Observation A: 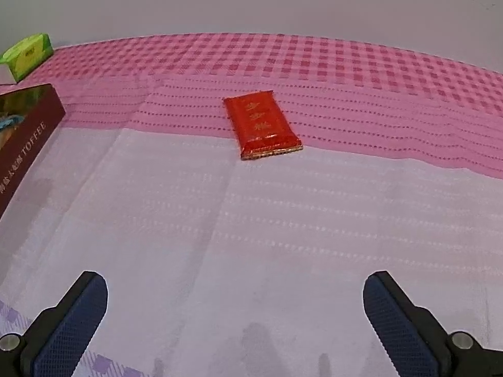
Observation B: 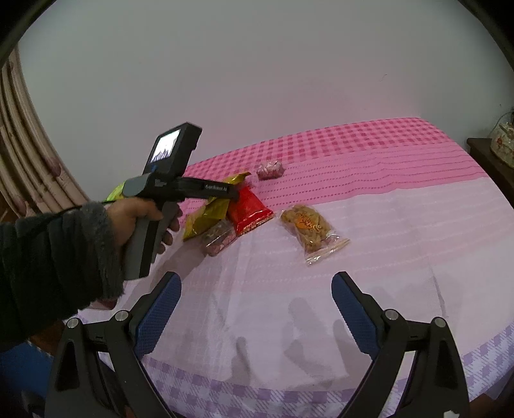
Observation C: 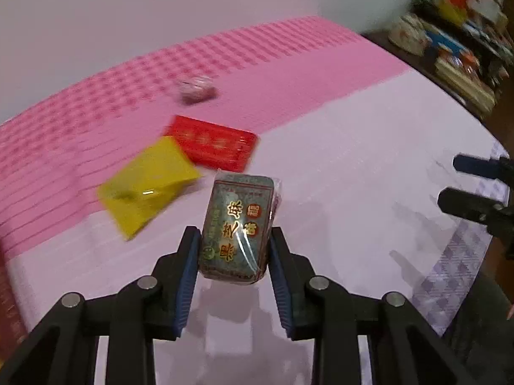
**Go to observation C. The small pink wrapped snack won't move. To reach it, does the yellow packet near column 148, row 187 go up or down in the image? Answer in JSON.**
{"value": "up"}

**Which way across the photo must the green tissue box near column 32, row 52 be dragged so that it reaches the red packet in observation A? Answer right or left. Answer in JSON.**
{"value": "right"}

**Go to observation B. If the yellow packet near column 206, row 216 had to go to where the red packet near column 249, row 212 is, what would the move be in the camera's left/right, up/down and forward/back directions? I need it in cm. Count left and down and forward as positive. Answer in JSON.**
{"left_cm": -7.2, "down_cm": -0.6, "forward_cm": -1.9}

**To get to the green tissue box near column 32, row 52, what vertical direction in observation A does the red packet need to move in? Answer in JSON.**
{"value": "up"}

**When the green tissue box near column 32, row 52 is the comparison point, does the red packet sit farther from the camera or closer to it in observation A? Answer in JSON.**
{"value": "closer"}

